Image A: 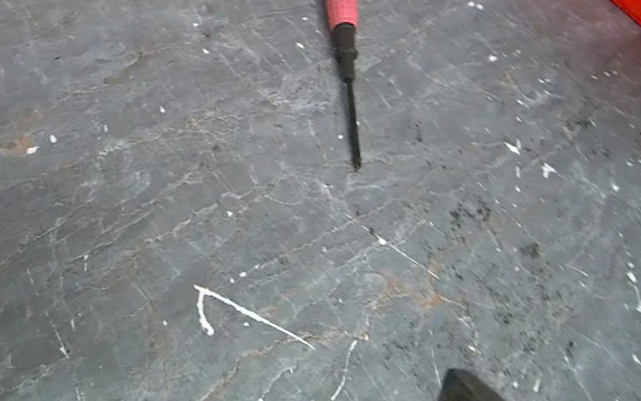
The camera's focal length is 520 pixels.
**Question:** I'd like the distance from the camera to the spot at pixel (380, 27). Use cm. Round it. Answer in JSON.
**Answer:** {"answer_cm": 42}

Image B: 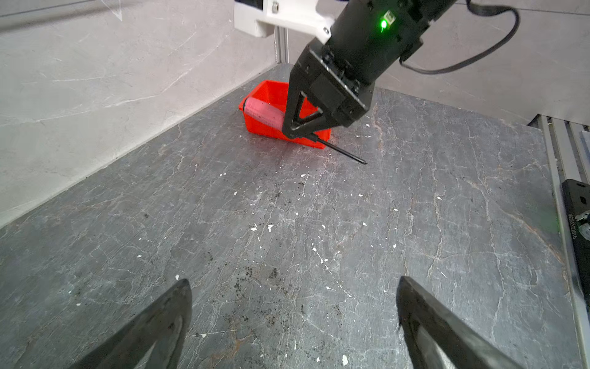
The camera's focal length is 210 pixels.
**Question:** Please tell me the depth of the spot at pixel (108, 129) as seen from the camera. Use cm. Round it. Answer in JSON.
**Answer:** {"answer_cm": 42}

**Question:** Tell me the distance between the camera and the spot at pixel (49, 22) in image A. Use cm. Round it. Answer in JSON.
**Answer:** {"answer_cm": 32}

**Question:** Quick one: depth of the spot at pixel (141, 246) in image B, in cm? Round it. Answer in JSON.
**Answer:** {"answer_cm": 30}

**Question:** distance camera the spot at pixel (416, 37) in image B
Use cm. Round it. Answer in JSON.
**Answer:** {"answer_cm": 15}

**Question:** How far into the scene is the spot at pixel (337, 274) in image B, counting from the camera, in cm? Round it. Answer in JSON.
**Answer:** {"answer_cm": 27}

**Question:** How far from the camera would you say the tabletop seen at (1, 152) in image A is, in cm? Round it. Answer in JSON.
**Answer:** {"answer_cm": 28}

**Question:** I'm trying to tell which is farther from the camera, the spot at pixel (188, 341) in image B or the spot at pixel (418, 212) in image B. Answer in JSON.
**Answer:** {"answer": "spot at pixel (418, 212) in image B"}

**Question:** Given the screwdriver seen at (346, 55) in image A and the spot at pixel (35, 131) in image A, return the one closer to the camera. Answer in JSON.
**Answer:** {"answer": "spot at pixel (35, 131) in image A"}

